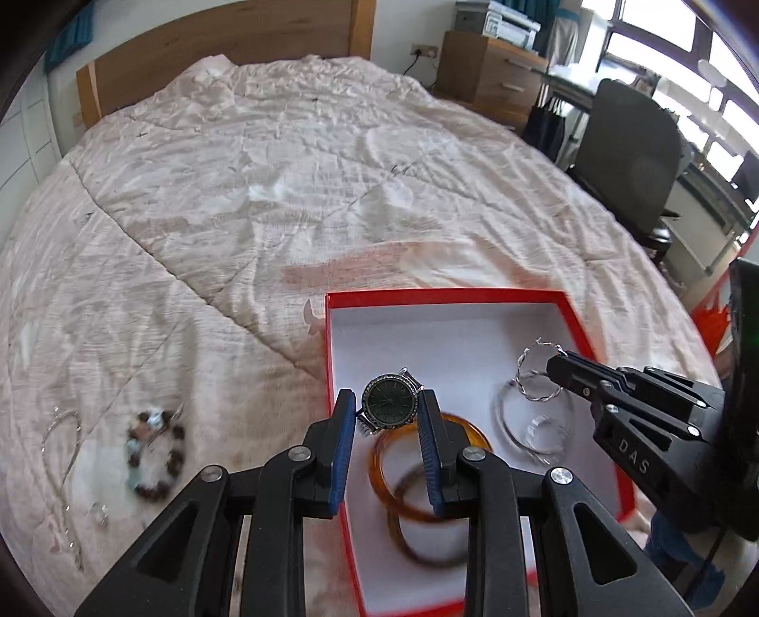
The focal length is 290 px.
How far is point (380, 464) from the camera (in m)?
0.156
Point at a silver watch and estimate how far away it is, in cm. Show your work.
Position in the image: (391, 397)
Edges: (380, 375), (397, 428)
Apparent span = √((397 − 380)² + (428 − 375)²) = 56 px
Physical span ≈ 2.3 cm
Depth = focal length × physical span ÷ apparent span = 290 × 2.3 ÷ 56 = 11.9 cm
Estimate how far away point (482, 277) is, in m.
0.262
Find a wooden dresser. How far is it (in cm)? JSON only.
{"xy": [507, 84], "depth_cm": 106.6}
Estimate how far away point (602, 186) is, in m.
0.725
